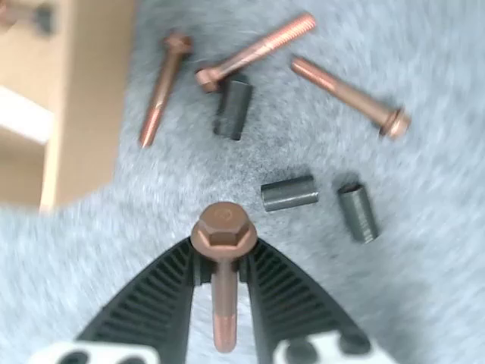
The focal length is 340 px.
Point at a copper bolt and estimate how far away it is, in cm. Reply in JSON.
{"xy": [208, 76], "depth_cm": 19.9}
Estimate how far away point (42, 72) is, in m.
0.225
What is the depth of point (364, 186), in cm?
20.8
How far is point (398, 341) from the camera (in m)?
0.243
